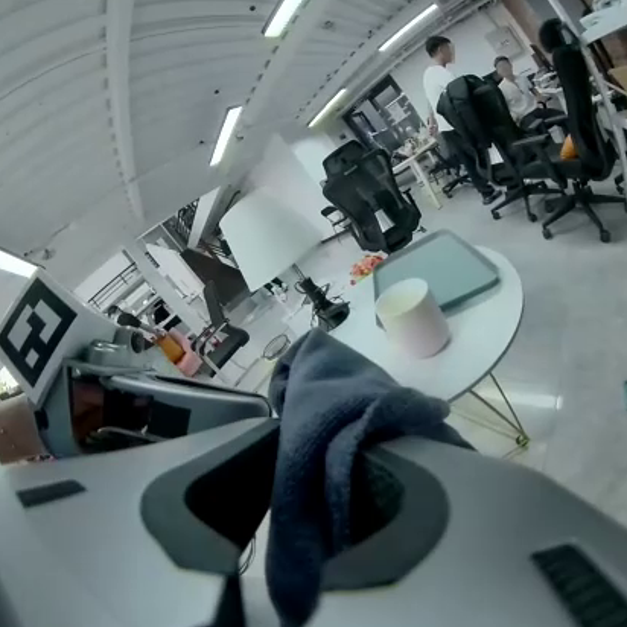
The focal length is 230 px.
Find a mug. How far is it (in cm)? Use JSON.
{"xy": [413, 320], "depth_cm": 27.4}
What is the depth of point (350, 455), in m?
0.07
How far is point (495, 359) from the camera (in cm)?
22.0
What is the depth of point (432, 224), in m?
2.25
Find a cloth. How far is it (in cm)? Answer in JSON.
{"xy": [338, 404], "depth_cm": 7.9}
